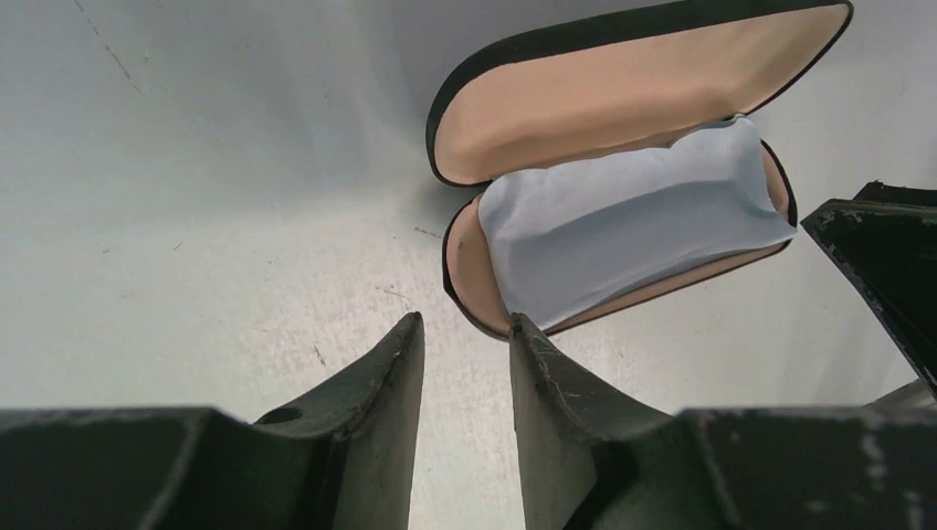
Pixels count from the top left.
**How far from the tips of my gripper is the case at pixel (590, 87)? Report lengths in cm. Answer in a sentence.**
From the end effector fingertips to the case it is 8.5 cm.

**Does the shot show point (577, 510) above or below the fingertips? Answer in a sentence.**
In the shot, point (577, 510) is below the fingertips.

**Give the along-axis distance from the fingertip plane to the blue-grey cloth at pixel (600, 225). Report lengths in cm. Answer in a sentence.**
The fingertips would draw even with the blue-grey cloth after a forward move of 5.0 cm.

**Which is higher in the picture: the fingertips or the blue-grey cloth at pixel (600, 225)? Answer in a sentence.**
In the picture, the blue-grey cloth at pixel (600, 225) appears higher than the fingertips.

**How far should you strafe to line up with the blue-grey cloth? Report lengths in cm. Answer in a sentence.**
The side-to-side move that centers the gripper on the blue-grey cloth is 5.3 cm right.

